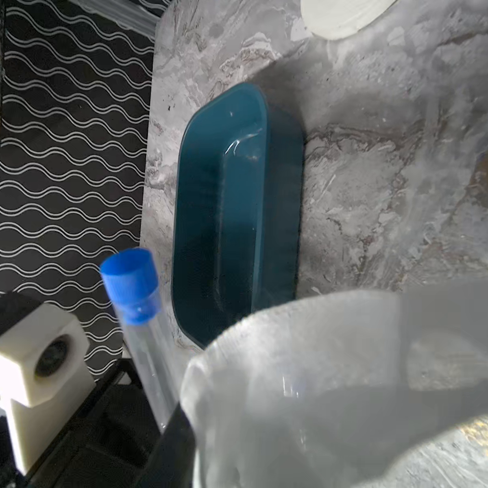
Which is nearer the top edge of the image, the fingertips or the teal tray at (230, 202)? The teal tray at (230, 202).
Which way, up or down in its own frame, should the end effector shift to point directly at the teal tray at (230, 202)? Down.
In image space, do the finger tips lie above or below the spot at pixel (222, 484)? Above.
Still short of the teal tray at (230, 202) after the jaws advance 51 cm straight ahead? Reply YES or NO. NO.
